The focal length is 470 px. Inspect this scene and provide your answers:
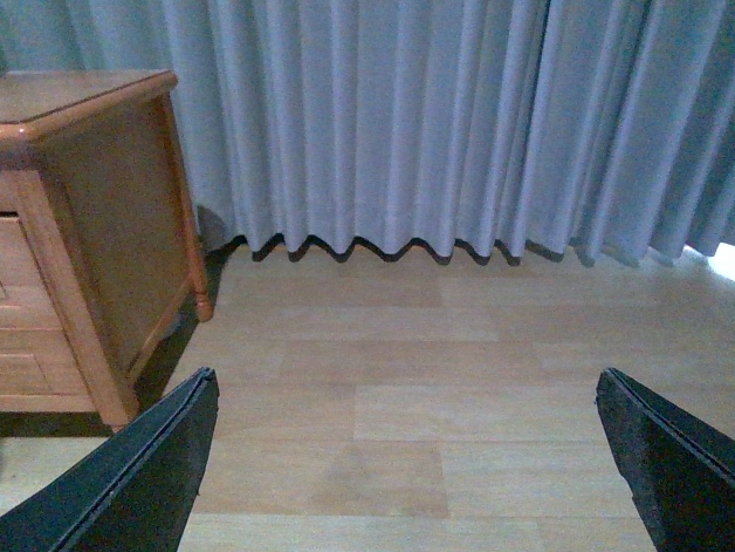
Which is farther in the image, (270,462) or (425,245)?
(425,245)

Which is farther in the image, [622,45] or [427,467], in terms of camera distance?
[622,45]

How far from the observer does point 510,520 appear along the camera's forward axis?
62.6 centimetres

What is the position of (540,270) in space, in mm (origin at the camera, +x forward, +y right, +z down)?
(1212, 449, -15)

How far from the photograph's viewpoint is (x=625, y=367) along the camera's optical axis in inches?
35.15

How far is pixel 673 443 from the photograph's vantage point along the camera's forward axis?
0.257ft

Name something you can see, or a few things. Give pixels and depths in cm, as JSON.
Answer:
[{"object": "nightstand", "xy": [74, 229], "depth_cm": 53.7}]

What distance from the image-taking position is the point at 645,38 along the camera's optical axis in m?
0.932

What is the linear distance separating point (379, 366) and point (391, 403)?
10.1 centimetres

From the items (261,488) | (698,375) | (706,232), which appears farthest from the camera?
(706,232)

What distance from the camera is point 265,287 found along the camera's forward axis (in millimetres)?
1160

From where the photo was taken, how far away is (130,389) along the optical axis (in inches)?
25.76

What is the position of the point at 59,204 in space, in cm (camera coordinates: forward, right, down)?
(51.4, -34.3, -7.9)

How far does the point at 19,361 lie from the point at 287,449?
0.389 m

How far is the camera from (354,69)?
99.1cm

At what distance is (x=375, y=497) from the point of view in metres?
0.660

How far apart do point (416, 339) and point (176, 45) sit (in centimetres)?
76.6

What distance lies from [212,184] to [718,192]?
1199 millimetres
